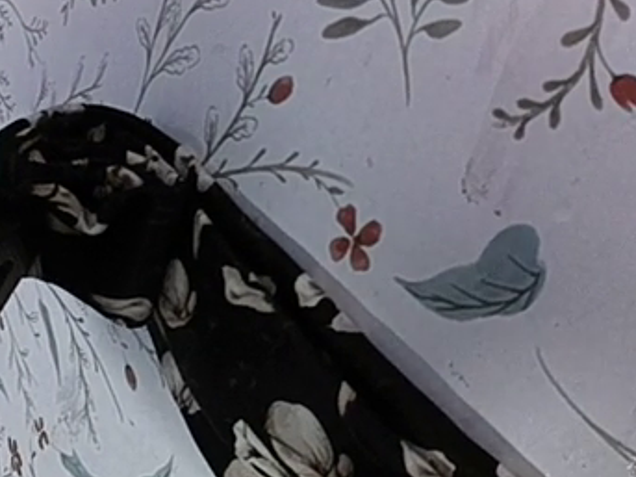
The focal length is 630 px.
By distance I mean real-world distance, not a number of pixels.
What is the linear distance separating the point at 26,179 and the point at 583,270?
0.398 ft

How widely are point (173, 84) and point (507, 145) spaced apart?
10.1 cm

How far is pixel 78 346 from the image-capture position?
207 millimetres

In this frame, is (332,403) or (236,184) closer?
(332,403)

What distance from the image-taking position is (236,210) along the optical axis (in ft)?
0.465

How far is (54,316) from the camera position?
222 mm

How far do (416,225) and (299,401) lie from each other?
0.135 feet

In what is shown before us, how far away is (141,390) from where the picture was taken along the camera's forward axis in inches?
6.94

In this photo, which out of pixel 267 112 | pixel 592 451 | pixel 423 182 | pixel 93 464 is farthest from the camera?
pixel 93 464

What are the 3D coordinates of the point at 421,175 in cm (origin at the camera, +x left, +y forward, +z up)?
(-1.8, 11.0, 1.1)

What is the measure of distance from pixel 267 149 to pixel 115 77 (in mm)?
81

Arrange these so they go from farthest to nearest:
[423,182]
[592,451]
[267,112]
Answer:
[267,112]
[423,182]
[592,451]

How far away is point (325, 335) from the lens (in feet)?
0.397

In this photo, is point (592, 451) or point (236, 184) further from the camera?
point (236, 184)

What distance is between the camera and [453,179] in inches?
4.14

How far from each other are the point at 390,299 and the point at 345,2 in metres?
0.060

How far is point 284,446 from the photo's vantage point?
12.1 centimetres

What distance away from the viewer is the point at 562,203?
0.092 metres

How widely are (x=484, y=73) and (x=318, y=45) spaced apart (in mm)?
41

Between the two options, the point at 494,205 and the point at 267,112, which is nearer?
the point at 494,205

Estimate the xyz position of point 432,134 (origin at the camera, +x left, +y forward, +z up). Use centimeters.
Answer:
(-2.0, 10.8, 1.8)

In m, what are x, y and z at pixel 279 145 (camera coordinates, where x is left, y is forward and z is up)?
(0.008, 0.136, 0.020)

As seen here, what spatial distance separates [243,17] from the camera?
14.5 cm
